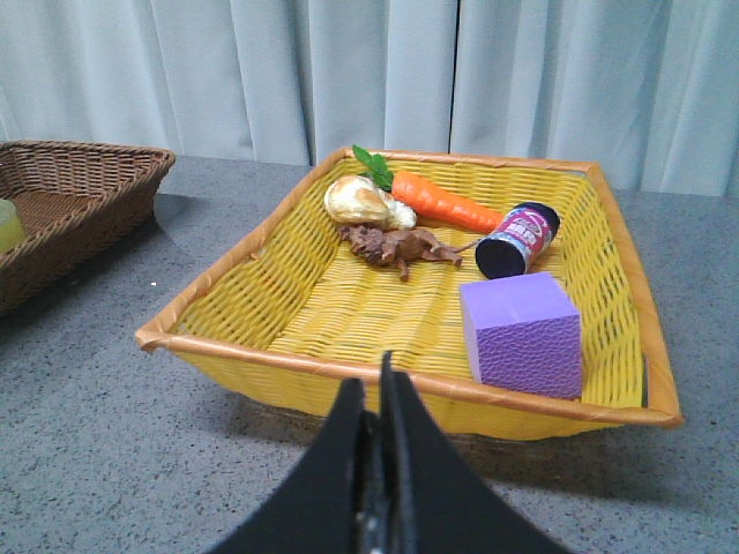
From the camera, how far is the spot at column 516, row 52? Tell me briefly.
Maybe 672 mm.
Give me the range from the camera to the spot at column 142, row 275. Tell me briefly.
540 mm.
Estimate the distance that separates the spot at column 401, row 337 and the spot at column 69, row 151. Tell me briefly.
479 mm or so.
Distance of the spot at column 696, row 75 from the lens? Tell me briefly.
628 mm or so.
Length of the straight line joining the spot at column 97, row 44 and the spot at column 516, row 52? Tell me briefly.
Straight line: 569 mm.
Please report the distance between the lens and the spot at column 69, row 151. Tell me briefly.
Roughly 669 mm from the viewpoint.
